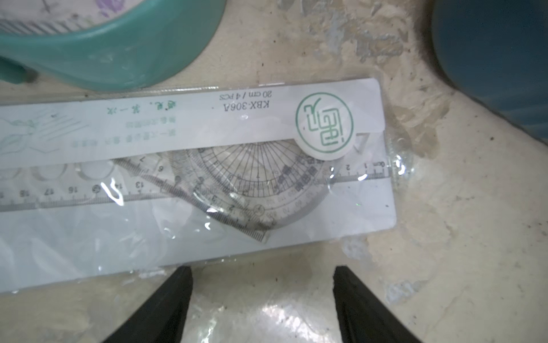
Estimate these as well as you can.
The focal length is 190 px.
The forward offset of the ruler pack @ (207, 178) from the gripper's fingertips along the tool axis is 2.0 cm.
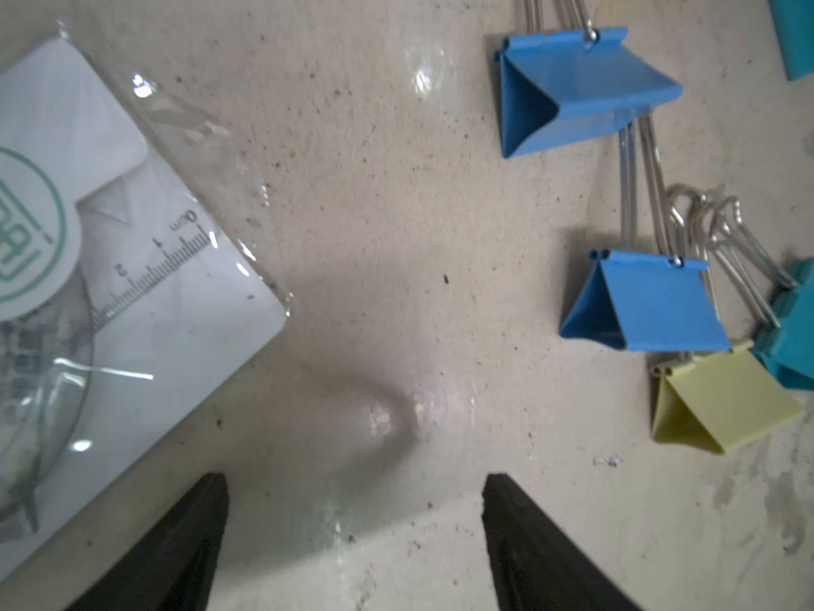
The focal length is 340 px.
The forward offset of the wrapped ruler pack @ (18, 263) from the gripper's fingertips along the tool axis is 0.8 cm.
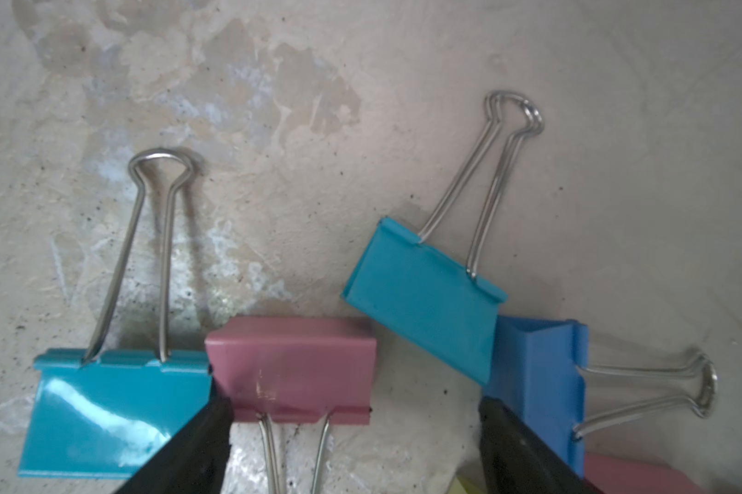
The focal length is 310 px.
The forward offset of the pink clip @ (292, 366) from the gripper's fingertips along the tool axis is 0.8 cm.
